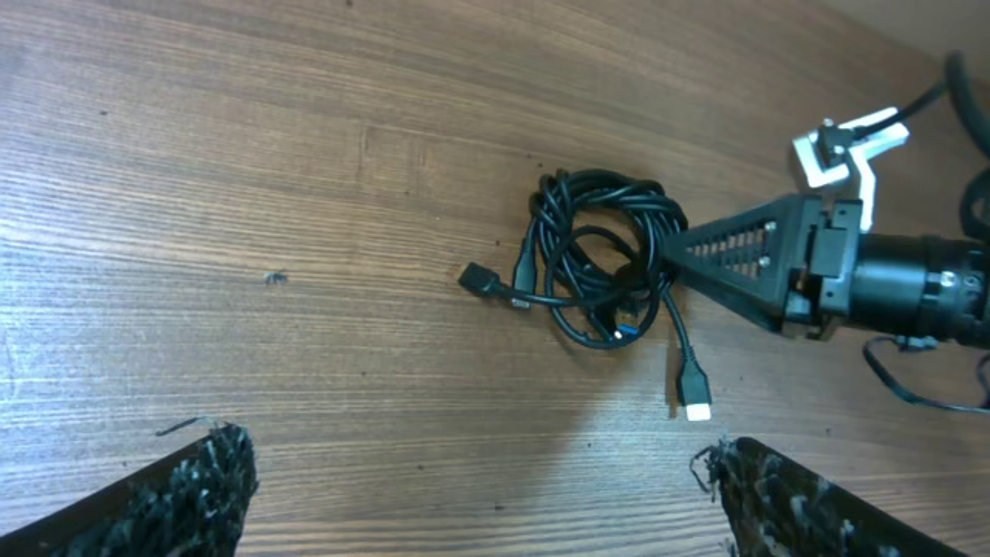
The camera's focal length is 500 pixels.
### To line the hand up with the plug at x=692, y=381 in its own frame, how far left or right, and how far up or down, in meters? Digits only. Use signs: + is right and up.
0.138, -0.146

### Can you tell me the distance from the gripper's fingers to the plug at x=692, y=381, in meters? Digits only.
0.293

